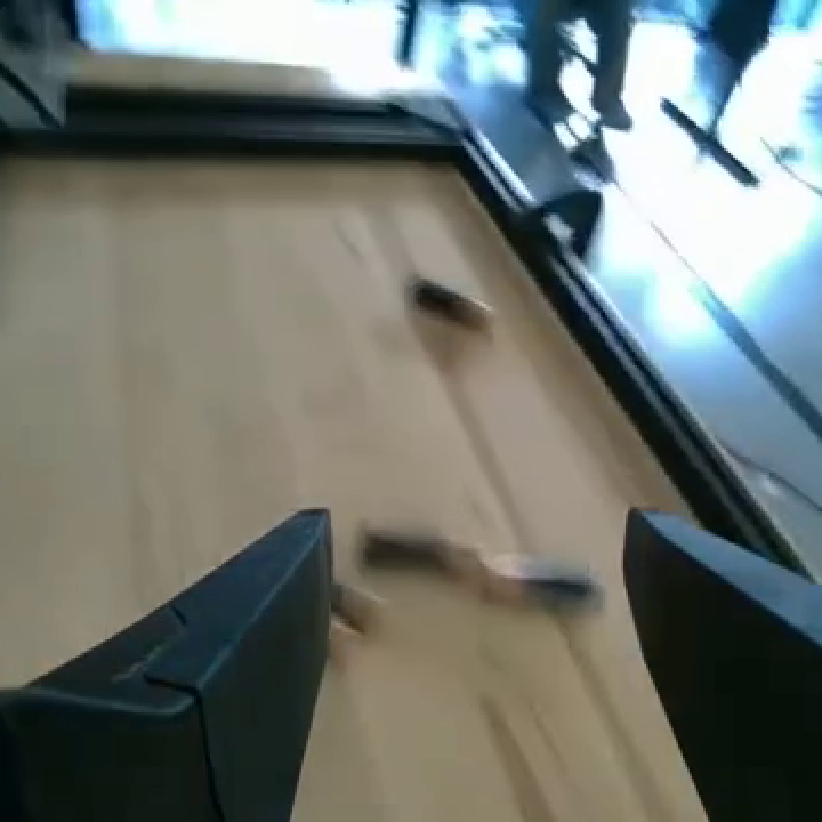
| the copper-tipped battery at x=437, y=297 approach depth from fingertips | 13.0 inches |
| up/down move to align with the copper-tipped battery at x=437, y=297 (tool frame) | 1.4 inches down |
